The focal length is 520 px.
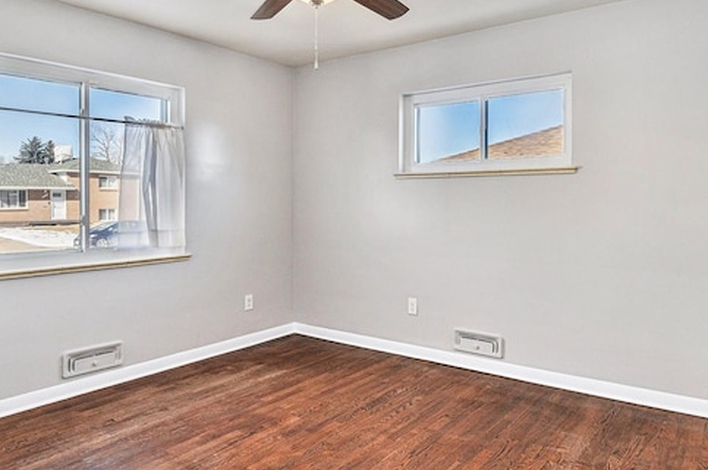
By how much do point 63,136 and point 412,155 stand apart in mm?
2340

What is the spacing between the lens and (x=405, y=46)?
389 cm

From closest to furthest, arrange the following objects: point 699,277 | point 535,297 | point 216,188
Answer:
point 699,277 < point 535,297 < point 216,188

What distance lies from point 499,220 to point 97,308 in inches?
104

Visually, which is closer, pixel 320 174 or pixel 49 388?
pixel 49 388

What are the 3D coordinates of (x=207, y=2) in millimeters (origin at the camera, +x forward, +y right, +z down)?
(3040, -851, -1360)

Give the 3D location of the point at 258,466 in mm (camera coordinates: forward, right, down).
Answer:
(2387, -419, 1025)

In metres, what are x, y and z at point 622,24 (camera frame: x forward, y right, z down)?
(2.94, 1.56, -1.23)

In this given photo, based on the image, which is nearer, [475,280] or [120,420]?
[120,420]

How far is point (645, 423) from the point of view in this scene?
274cm

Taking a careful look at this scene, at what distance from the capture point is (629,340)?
119 inches

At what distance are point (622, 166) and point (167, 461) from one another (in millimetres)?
2846

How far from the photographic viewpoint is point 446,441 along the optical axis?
260cm

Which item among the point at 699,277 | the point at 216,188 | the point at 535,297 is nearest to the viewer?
the point at 699,277

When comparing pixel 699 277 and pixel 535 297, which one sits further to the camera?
pixel 535 297

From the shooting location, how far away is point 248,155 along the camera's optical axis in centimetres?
427

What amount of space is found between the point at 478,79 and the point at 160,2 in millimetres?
2069

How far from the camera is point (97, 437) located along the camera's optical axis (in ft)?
8.86

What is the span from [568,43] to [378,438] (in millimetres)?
2557

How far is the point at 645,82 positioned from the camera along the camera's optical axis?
9.45ft

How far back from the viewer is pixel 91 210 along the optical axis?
338cm

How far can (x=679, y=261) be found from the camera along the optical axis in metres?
2.83

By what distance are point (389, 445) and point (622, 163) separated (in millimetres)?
2045
